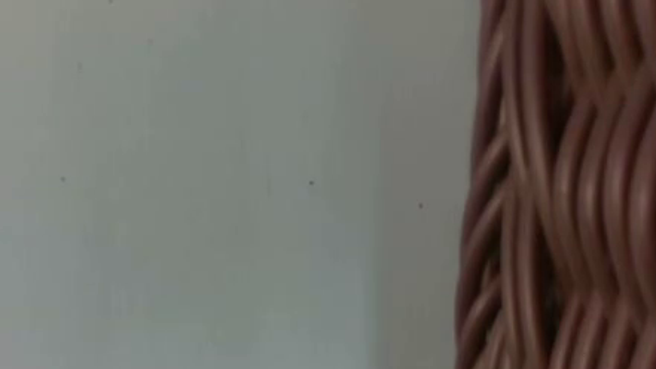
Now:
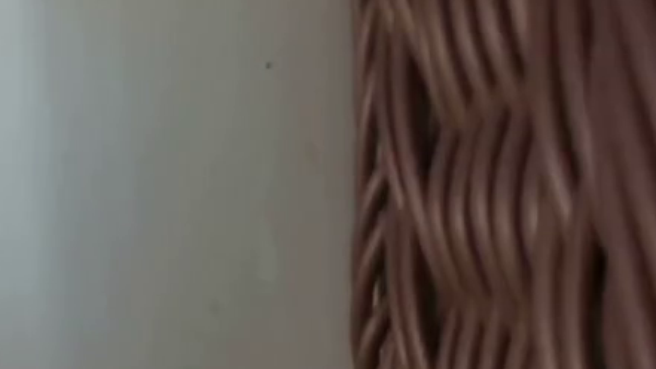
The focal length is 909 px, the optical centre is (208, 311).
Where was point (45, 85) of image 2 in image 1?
out of view
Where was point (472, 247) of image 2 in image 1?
moved
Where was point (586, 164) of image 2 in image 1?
out of view
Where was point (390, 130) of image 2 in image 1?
moved
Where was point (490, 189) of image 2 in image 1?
moved
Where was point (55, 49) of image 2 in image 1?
out of view
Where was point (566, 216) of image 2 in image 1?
out of view
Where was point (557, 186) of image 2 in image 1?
out of view
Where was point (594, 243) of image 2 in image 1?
out of view
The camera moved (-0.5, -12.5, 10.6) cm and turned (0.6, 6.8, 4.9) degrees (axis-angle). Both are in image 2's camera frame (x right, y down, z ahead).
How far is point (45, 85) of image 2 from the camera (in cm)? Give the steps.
Match in image 1: out of view, so can't triangulate
Depth ≈ 12.2 cm
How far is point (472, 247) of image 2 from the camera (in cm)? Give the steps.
Match in image 1: it moved, so can't triangulate
Depth ≈ 9.2 cm
